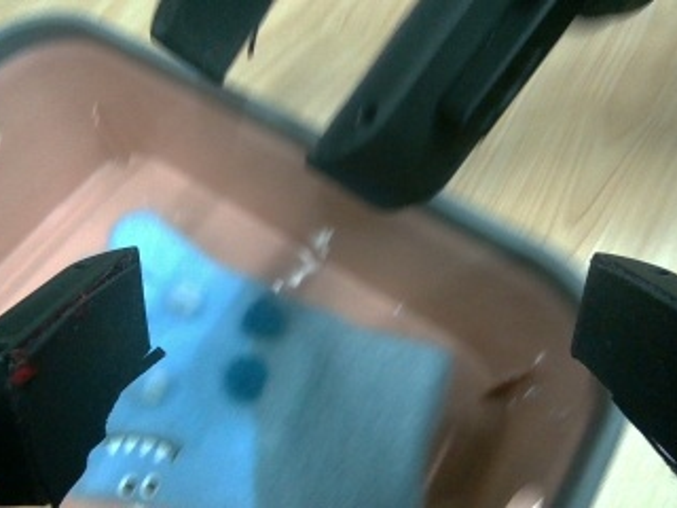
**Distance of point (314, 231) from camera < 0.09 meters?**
no

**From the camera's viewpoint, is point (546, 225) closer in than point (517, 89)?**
no

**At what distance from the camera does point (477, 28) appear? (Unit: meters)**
0.065 meters

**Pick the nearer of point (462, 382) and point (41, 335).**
point (41, 335)

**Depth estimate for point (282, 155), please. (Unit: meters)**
0.179 meters

